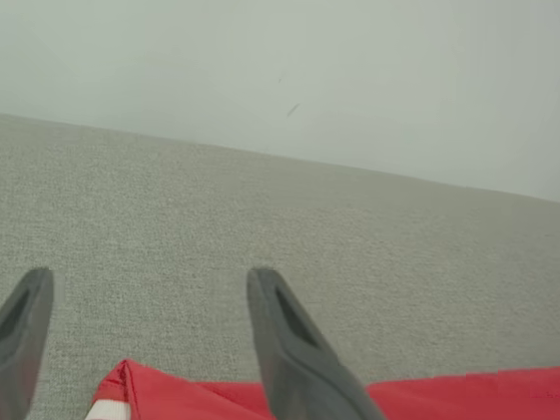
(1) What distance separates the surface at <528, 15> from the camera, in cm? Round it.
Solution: Approximately 71 cm
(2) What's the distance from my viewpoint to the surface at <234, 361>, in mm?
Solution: Approximately 241 mm
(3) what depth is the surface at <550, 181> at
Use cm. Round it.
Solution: Approximately 89 cm
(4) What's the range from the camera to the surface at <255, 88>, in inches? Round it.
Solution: Approximately 25 in
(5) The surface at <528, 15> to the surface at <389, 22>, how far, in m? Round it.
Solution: Approximately 0.19 m
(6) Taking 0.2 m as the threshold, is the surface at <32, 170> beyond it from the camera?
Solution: Yes
